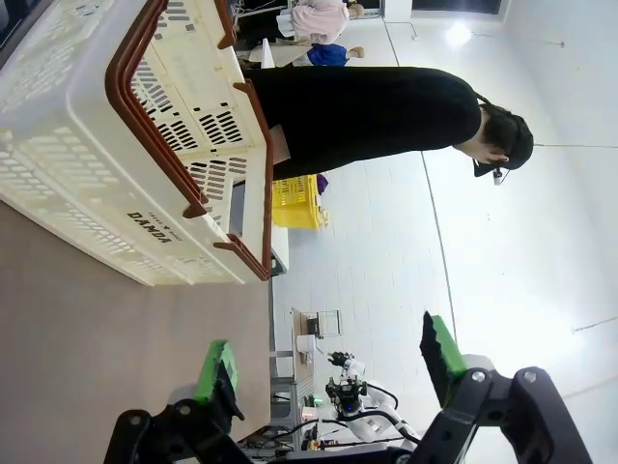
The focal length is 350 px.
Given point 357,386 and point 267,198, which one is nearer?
point 267,198

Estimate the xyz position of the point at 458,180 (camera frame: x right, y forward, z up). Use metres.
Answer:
(1.956, 4.280, 0.746)

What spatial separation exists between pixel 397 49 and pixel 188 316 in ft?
18.119

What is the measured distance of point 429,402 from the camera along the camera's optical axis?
11.780 feet

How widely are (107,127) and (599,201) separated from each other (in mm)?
5188

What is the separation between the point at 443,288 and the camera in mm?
3943

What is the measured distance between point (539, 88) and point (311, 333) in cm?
491.8

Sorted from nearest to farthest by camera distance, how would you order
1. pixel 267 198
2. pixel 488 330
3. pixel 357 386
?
pixel 267 198 → pixel 357 386 → pixel 488 330

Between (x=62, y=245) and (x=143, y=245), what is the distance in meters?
0.102

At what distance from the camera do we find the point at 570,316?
11.322 ft

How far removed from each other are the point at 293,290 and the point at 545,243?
331.7 cm

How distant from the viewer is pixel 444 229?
4141 mm

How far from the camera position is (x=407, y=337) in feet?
12.691

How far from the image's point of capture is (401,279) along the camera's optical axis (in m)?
4.084

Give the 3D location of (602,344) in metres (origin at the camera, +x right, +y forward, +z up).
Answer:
(3.782, 3.216, -1.385)

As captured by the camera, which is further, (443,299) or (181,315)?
(443,299)

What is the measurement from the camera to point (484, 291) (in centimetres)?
381.7

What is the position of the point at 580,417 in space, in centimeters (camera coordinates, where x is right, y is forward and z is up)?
(347.6, 305.4, -230.0)

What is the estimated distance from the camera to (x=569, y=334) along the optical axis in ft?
11.135

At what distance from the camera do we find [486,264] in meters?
3.904

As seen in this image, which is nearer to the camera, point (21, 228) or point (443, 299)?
point (21, 228)

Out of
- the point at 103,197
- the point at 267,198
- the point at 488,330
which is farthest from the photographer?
the point at 488,330

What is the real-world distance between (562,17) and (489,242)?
3.610 metres
